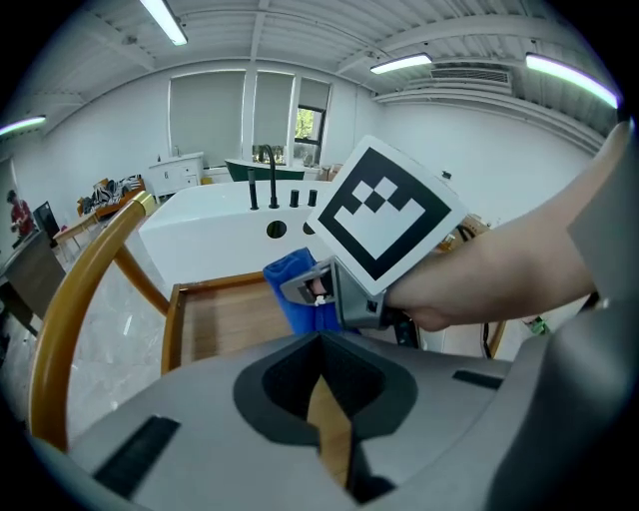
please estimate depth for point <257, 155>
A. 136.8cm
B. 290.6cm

B

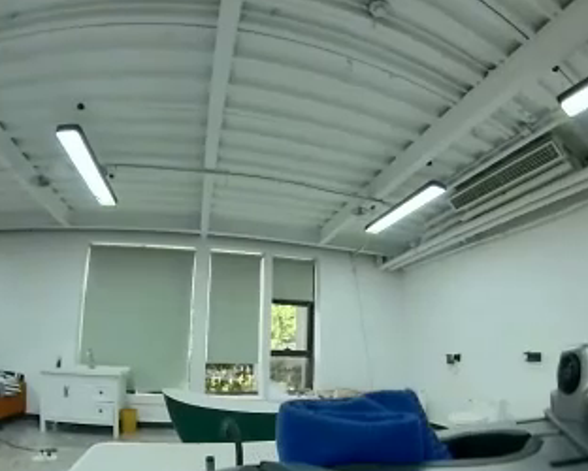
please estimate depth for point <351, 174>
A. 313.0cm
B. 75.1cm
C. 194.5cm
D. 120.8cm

A

